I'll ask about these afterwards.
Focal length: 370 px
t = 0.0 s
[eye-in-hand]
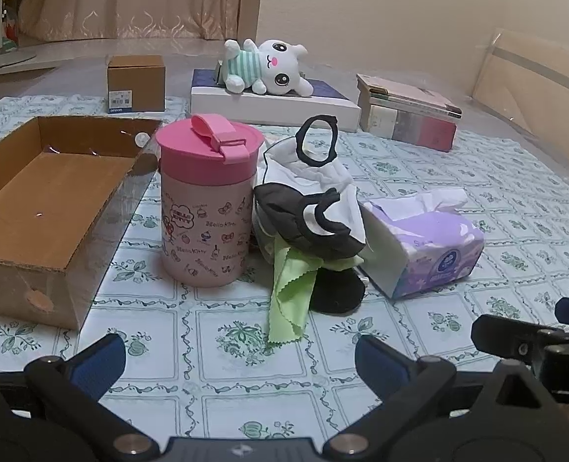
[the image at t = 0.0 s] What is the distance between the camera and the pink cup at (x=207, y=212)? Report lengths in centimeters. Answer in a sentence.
The camera depth at the pink cup at (x=207, y=212) is 29.7 cm.
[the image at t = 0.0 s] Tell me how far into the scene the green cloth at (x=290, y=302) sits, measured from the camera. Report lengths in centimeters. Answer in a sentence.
Along the camera's viewing axis, the green cloth at (x=290, y=302) is 31.6 cm out.
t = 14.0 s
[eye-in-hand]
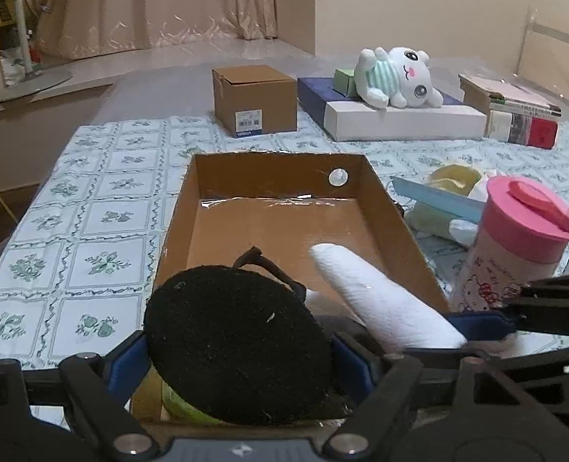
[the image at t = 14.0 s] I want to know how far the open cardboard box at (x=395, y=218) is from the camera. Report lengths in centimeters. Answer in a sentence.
The camera depth at the open cardboard box at (x=395, y=218) is 35.6 cm.
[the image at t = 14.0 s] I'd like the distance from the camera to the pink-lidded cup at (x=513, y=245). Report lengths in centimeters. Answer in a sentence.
The pink-lidded cup at (x=513, y=245) appears at a camera distance of 24.2 cm.
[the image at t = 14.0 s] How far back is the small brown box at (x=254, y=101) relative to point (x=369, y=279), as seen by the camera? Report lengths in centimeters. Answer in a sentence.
The distance from the camera to the small brown box at (x=254, y=101) exceeds that to point (x=369, y=279) by 40.3 cm.
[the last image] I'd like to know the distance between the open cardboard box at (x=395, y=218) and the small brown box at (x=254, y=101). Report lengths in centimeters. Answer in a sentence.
From the open cardboard box at (x=395, y=218) to the small brown box at (x=254, y=101) it is 38.1 cm.
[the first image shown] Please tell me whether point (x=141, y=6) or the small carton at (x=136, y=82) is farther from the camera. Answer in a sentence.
For point (x=141, y=6) versus the small carton at (x=136, y=82), the deeper object is point (x=141, y=6).
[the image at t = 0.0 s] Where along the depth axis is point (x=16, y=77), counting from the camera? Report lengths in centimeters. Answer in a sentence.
From the look of it, point (x=16, y=77) is 121.0 cm from the camera.
